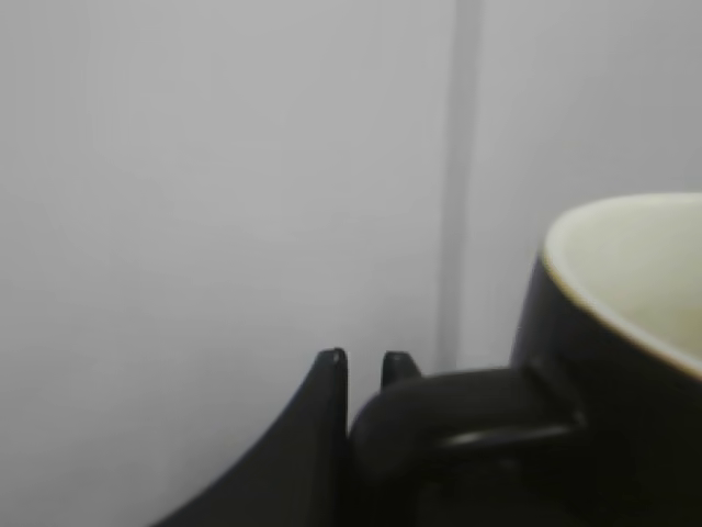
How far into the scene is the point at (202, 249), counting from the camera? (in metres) approximately 0.295 m
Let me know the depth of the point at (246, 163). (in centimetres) approximately 28.7 cm
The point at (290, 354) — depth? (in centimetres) approximately 33.3 cm
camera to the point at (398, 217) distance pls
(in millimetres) approximately 321 mm
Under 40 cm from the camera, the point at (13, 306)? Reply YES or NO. YES
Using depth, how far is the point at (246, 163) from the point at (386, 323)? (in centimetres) approximately 13.5 cm
